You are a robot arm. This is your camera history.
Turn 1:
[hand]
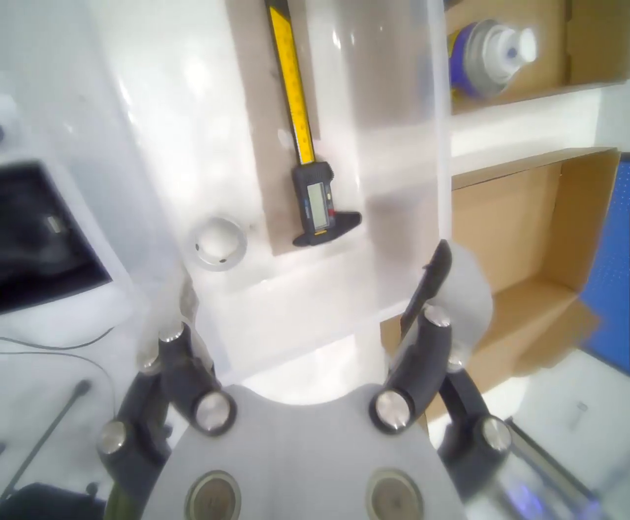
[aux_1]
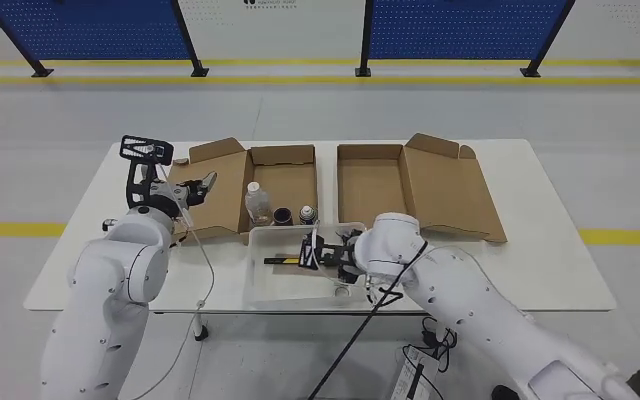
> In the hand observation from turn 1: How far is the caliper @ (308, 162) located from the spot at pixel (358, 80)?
8 cm
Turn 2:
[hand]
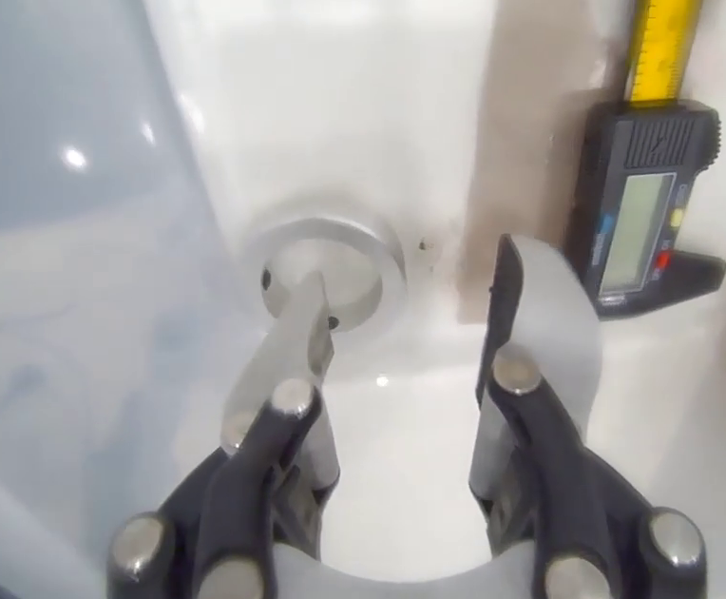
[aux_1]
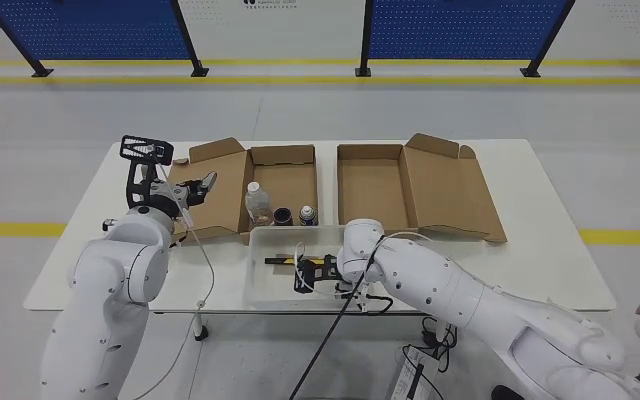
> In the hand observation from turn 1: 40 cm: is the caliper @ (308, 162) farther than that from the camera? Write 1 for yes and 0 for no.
0
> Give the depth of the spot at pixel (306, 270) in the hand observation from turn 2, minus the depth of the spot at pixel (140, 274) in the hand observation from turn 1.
-6 cm
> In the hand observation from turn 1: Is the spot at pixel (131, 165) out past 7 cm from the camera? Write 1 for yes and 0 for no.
1
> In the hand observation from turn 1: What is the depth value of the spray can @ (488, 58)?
12 cm
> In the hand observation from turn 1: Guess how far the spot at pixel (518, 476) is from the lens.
261 cm
